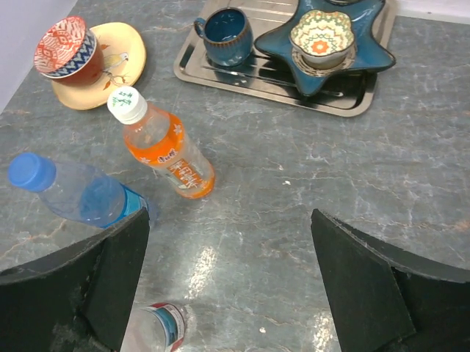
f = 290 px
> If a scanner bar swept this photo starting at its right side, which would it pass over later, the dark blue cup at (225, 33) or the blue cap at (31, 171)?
the blue cap
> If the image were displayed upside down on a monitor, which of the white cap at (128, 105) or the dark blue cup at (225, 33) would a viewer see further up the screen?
the white cap
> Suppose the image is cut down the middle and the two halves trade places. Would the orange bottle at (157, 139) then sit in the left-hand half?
no
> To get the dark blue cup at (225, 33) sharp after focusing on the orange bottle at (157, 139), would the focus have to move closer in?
no
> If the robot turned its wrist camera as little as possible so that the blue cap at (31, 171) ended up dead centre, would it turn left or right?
left
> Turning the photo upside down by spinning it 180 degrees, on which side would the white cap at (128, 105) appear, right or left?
right
